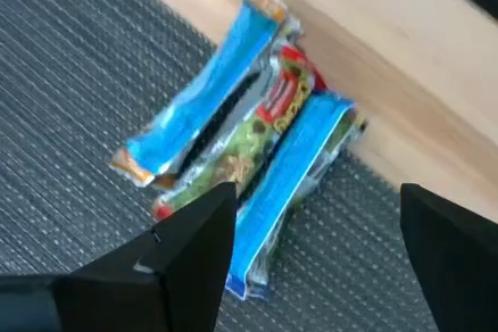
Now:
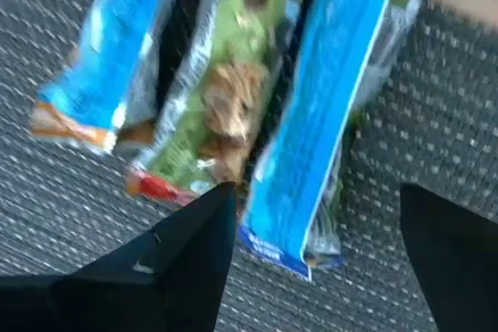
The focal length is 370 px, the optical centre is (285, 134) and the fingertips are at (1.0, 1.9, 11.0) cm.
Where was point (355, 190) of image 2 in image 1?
[285, 250]
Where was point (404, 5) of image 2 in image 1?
[330, 151]
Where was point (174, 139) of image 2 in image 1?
[189, 188]
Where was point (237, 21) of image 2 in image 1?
[246, 135]
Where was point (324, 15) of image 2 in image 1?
[291, 145]
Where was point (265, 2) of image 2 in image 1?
[263, 131]
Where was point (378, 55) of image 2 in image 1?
[312, 171]
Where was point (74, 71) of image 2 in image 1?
[148, 136]
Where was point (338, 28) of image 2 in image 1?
[296, 153]
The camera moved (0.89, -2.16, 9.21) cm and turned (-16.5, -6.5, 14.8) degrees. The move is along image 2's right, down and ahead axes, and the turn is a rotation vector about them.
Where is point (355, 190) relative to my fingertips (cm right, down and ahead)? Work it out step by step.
Match in image 1: (285, 250)
Lens distortion: small
Without the rotation = (285, 250) rotated by (16.5, 6.5, -14.8) degrees = (341, 132)
Disparity in y = 132 − 190 = -58 px
Pixels from centre = 132 − 134 = -2 px
Depth = (focal length × move down − pixels from centre × move ahead) ÷ disparity = (370 × (-2.16) − (-2) × 9.21) ÷ (-58) = (-799.2 − (-18.42)) ÷ (-58) = -780.78 ÷ (-58) = 13.5 cm
Right of the camera = (x − centre x) × depth ÷ focal length = (355 − 285) × 13.5 ÷ 370 = 2.6 cm
Down from the camera = (y − centre y) × depth ÷ focal length = (190 − 134) × 13.5 ÷ 370 = 2.0 cm
From the fingertips = (right, down, depth) − fingertips = (2.6, 2.0, 13.5) − (1.0, 1.9, 11.0) = (1.6, 0.1, 2.5) cm
Would closing now pinch that exact spot? no
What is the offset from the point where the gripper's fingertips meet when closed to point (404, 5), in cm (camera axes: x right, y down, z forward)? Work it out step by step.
Match in image 1: (330, 151)
Lens distortion: small
Without the rotation = (330, 151) rotated by (16.5, 6.5, -14.8) degrees = (364, 24)
Disparity in x = 364 − 404 = -40 px
Pixels from centre = 364 − 285 = 79 px
Depth = (focal length × move right − pixels from centre × move ahead) ÷ disparity = (370 × 0.89 − 79 × 9.21) ÷ (-40) = (329.3 − 727.59) ÷ (-40) = -398.29 ÷ (-40) = 10.0 cm
Right of the camera = (x − centre x) × depth ÷ focal length = (404 − 285) × 10.0 ÷ 370 = 3.2 cm
Down from the camera = (y − centre y) × depth ÷ focal length = (5 − 134) × 10.0 ÷ 370 = -3.5 cm
From the fingertips = (right, down, depth) − fingertips = (3.2, -3.5, 10.0) − (1.0, 1.9, 11.0) = (2.2, -5.4, -1.0) cm
Would closing now pinch that exact spot? no
